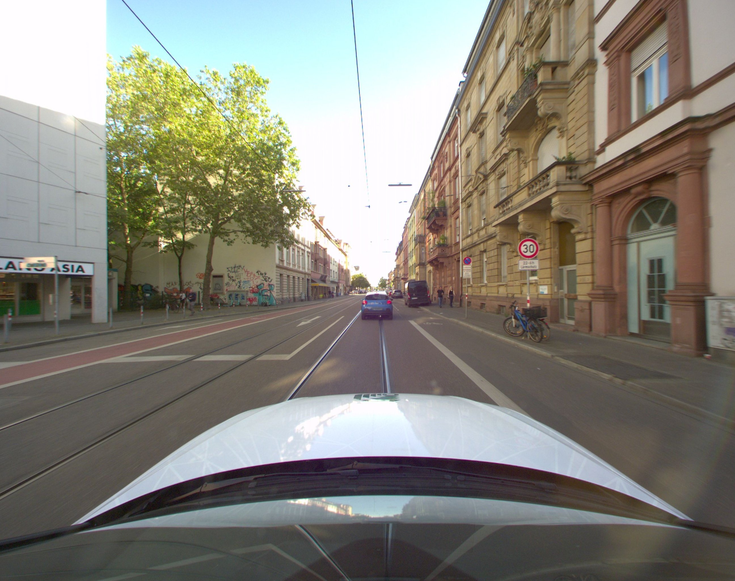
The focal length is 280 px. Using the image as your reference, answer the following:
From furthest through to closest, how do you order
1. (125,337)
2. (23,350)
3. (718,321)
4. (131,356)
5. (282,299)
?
(282,299), (125,337), (23,350), (131,356), (718,321)

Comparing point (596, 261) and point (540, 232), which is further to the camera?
point (540, 232)

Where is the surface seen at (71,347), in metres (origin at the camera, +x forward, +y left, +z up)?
(8.98, 9.83, -1.88)

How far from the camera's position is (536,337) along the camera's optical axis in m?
7.67

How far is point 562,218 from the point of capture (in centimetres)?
895

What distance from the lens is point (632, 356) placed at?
18.7 feet

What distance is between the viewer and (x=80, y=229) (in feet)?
46.0

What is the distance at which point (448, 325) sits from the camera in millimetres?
12356

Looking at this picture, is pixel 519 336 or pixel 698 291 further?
pixel 519 336

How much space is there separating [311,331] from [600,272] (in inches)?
378

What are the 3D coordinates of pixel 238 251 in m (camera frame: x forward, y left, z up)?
(29.77, 14.47, 3.96)

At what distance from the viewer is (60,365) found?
6.36 meters

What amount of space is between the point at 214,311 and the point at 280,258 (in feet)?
32.7

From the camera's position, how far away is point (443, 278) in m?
27.7

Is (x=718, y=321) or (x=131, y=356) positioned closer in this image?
(x=718, y=321)

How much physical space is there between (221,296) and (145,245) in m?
8.01

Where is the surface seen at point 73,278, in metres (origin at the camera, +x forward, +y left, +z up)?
(16.30, 17.71, 0.61)

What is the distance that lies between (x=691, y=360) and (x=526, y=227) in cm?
674

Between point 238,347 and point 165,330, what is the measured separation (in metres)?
7.56

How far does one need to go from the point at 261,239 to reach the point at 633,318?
26107mm

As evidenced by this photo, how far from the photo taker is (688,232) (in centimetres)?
581

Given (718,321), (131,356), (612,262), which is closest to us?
(718,321)

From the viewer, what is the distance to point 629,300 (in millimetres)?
7707
